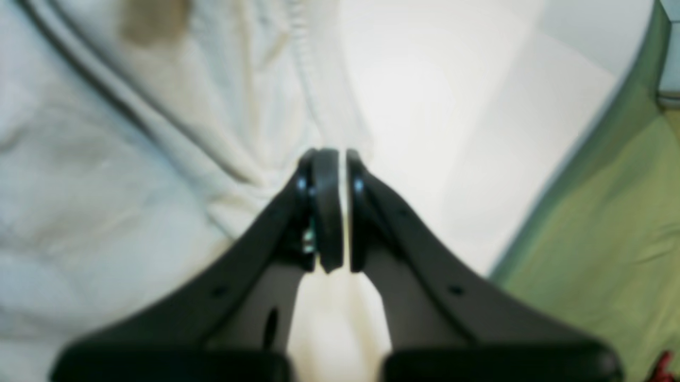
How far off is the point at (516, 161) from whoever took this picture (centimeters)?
22.4

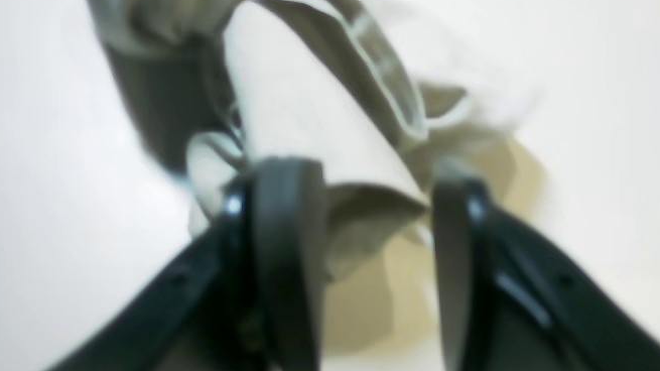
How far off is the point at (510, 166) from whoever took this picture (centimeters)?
28.6

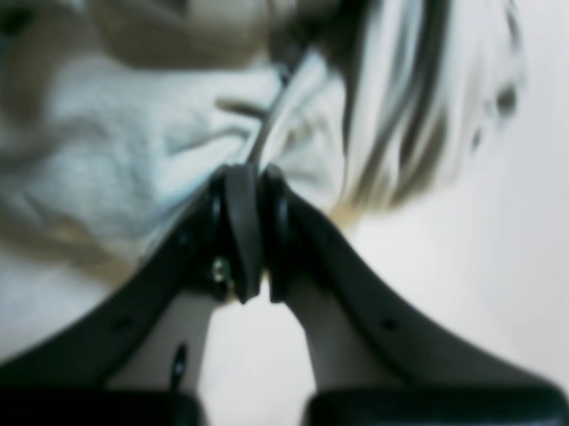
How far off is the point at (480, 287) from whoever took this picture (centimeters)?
19.3

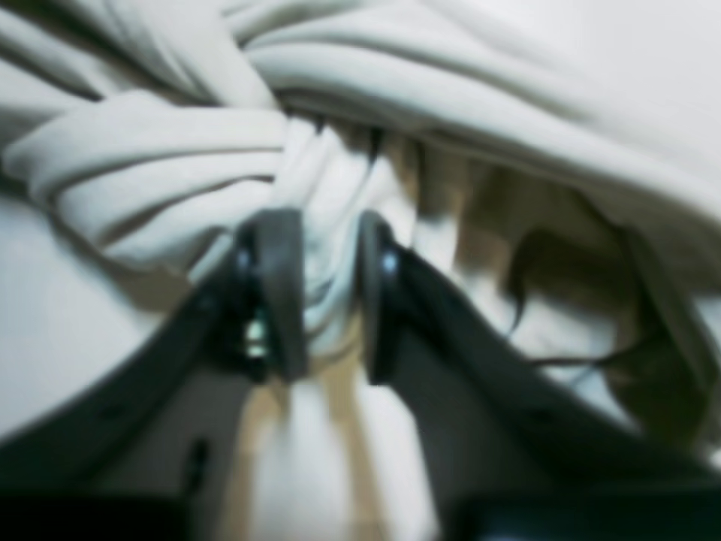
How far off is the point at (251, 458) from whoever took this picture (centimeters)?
15.4

